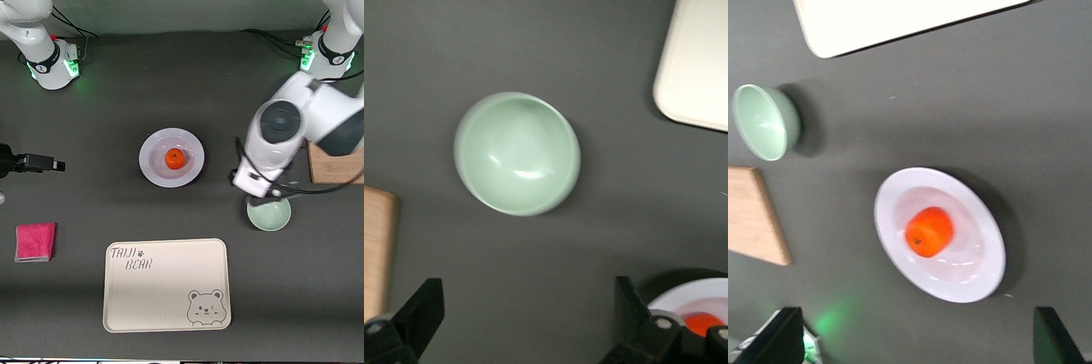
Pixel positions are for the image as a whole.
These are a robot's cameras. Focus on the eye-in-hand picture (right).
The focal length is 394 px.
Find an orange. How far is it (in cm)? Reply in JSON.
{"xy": [928, 230], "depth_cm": 53.9}
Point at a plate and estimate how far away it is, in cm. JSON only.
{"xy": [980, 273], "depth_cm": 55.3}
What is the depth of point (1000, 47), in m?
0.439
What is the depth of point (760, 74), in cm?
70.1
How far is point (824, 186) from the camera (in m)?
0.724
